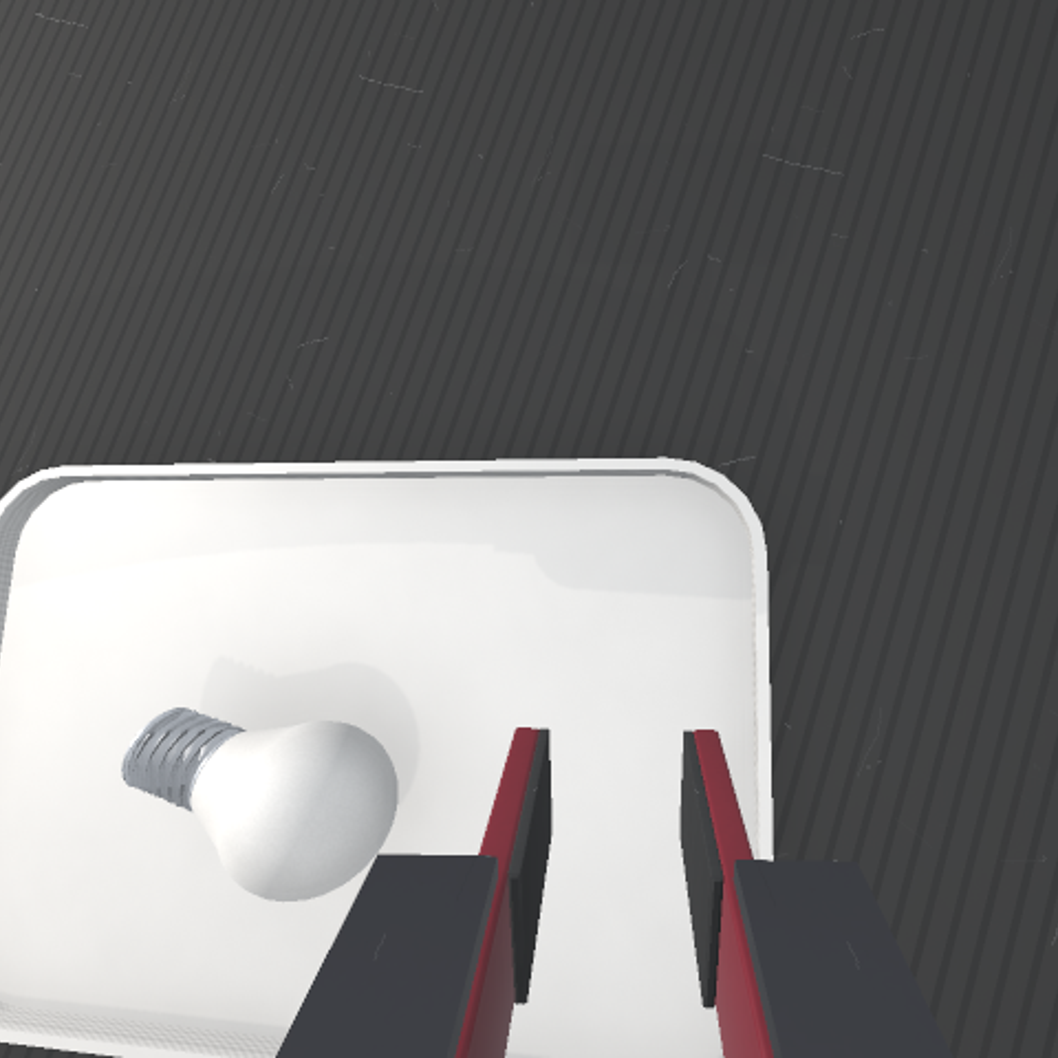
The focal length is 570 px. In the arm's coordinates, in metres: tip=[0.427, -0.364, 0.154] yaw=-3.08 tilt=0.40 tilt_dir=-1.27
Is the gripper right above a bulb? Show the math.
Bulb: at (274, 796)
Spot straight below the gripper: (644, 695)
Gap right in the image ≈ -0.098 m
Gap up in the image ≈ -0.022 m
Image right, in the arm's axes = (cos(yaw), sin(yaw)) = (cos(-3.08), sin(-3.08)) = (-0.998, -0.062)
Image up, in the arm's axes = (-sin(yaw), cos(yaw)) = (0.062, -0.998)
Move = gap right × image right + gap up × image up = -0.098 × (-0.998, -0.062) + (-0.022) × (0.062, -0.998) = (0.096, 0.028) m
Target = tip + move = (0.427, -0.364) + (0.096, 0.028) = (0.523, -0.336) m
Length of the move = √(0.096² + 0.028²) = 0.100 m
Lined up (within 0.02 m)? 0.100 ≥ 0.02, so no
